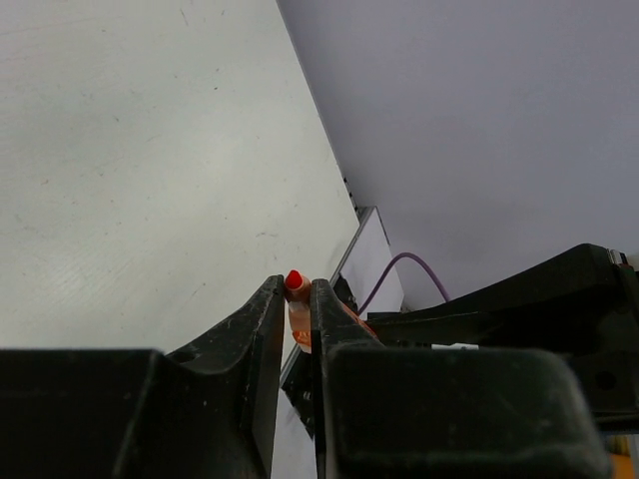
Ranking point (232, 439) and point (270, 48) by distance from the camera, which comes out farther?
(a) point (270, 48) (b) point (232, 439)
a

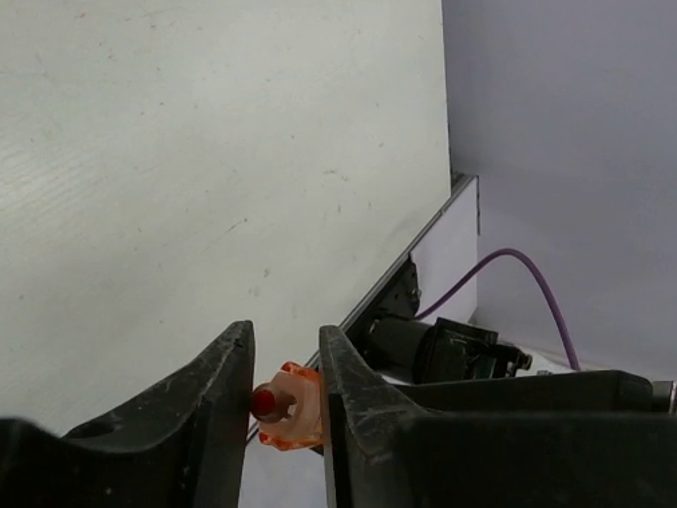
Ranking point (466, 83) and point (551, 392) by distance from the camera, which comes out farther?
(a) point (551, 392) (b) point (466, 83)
b

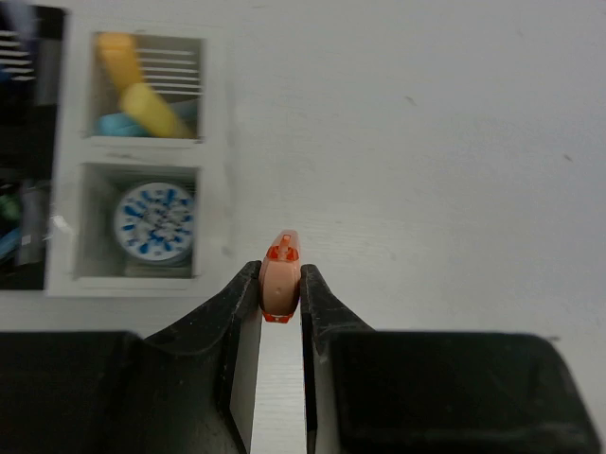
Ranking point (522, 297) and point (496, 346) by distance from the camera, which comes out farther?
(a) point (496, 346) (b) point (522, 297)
b

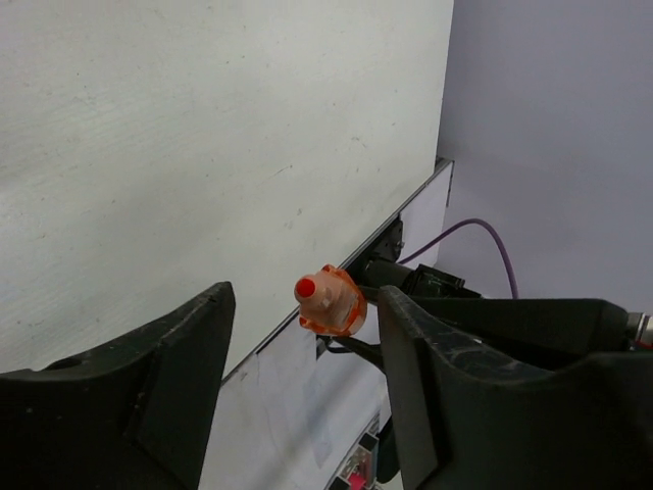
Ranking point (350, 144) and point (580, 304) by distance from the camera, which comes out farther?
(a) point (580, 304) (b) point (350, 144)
b

